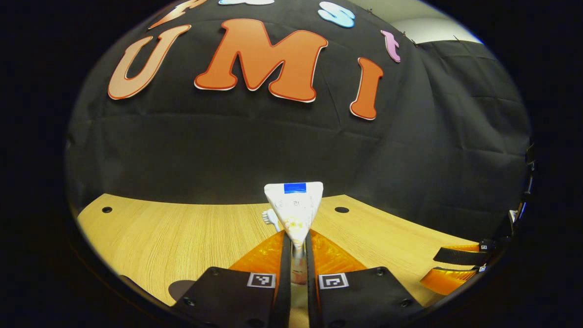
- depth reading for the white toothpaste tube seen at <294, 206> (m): 0.122
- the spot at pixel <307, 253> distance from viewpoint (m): 0.093
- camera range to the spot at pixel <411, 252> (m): 0.272
